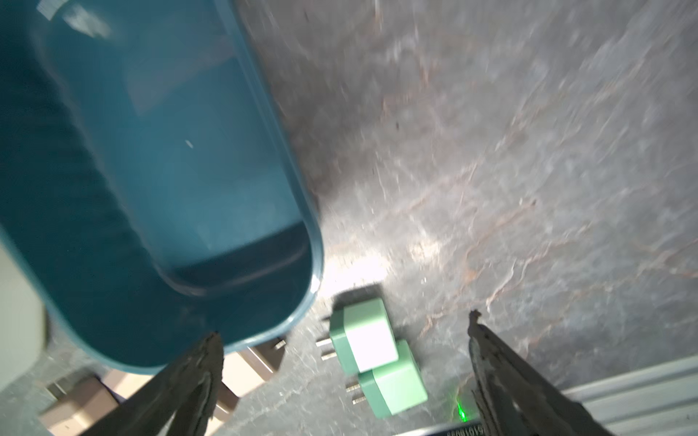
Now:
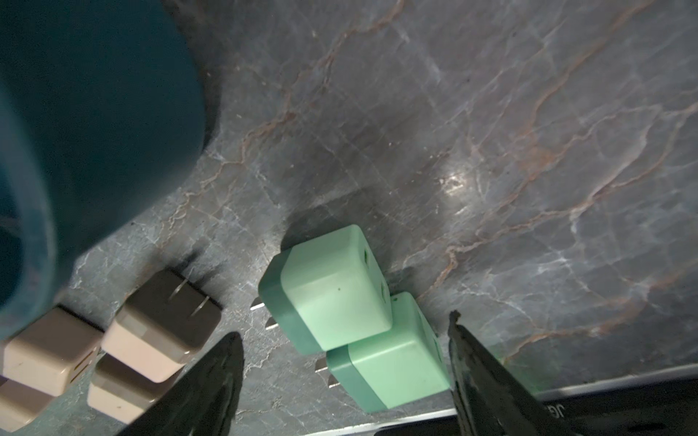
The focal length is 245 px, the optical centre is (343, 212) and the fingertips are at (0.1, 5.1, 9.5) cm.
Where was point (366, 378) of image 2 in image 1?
[381, 391]
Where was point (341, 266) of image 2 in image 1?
[377, 318]
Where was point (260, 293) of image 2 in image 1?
[329, 333]
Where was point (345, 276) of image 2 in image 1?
[379, 328]
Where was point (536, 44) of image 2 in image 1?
[465, 228]
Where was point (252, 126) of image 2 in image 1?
[334, 244]
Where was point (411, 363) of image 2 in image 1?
[408, 382]
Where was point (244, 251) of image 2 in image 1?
[311, 309]
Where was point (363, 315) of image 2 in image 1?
[385, 350]
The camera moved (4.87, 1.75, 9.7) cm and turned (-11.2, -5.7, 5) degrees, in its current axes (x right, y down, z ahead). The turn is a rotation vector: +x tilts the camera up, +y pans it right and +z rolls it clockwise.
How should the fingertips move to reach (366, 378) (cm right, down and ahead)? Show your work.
In image 1: (381, 391)
Lens distortion: small, but non-square pixels can throw off triangulation
Depth: about 11.0 cm
Right of the camera: about 1.0 cm
Down from the camera: about 7.0 cm
Offset = (right, down, depth) - fingertips = (1.0, 7.0, 11.0) - (0.1, 5.1, 9.5) = (0.9, 1.9, 1.5) cm
Between the fingers? no
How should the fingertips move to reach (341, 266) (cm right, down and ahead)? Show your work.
In image 1: (377, 318)
Lens distortion: small
With the camera's turn undone = (377, 318) rotated by (11.2, 5.7, -5) degrees = (406, 262)
Disparity in x = 406 - 341 = 65 px
Pixels from centre = 406 - 343 = 63 px
Depth = (focal length * move right - pixels from centre * move ahead) / disparity = (245 * 4.87 - 63 * 9.7) / 65 = (1193.15 - 611.1) / 65 = 582.05 / 65 = 9.0 cm
Right of the camera: about -0.1 cm
Down from the camera: about 1.8 cm
Offset = (right, down, depth) - fingertips = (-0.1, 1.8, 9.0) - (0.1, 5.1, 9.5) = (-0.2, -3.3, -0.5) cm
Between the fingers? no
